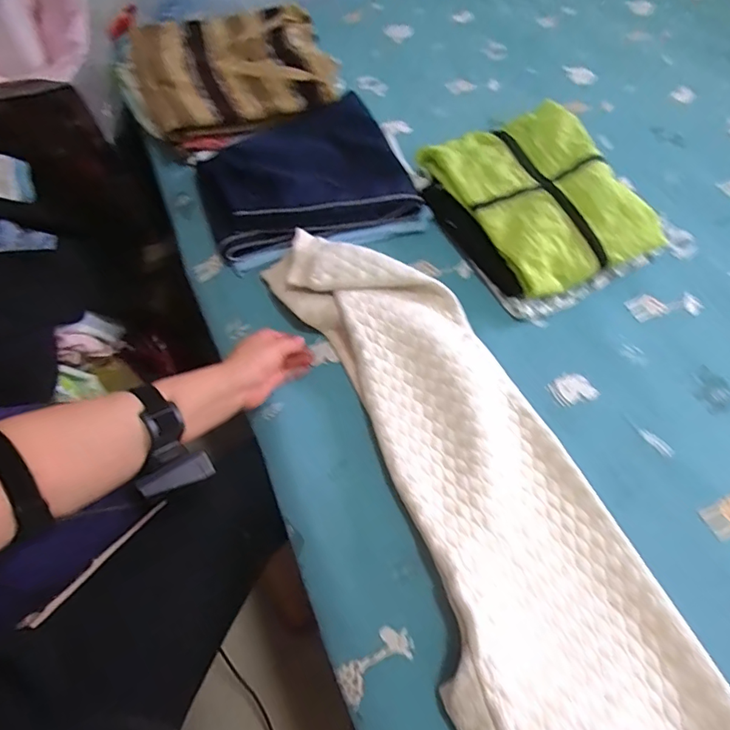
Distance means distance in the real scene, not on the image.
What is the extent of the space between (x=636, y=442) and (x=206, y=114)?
739 millimetres

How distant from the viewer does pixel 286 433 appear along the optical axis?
58.2cm

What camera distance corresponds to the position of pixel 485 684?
1.320 ft

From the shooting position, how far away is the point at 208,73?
0.769m

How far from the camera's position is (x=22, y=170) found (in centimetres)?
71.5

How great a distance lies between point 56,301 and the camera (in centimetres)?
67.1

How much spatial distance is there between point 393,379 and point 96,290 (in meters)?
0.480

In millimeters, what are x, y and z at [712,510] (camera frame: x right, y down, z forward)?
(369, 154, 518)

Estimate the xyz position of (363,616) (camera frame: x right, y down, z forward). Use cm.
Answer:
(-0.1, 24.7, 47.9)

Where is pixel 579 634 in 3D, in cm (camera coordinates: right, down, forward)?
(19.4, 24.4, 44.1)

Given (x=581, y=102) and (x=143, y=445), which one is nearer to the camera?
(x=143, y=445)

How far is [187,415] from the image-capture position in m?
0.469

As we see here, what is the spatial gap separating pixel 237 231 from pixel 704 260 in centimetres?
66.6

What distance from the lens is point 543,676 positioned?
41.6 cm

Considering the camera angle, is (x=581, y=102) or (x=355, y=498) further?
(x=581, y=102)

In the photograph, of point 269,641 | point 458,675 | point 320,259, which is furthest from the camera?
point 269,641

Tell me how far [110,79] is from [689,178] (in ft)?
2.996

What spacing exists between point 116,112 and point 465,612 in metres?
0.838

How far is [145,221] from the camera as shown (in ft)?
2.965

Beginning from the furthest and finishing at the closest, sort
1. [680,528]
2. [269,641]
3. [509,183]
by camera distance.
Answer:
[269,641]
[509,183]
[680,528]

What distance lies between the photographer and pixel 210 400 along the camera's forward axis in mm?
487

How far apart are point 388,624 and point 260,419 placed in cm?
26.4

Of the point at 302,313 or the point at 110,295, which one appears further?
the point at 110,295
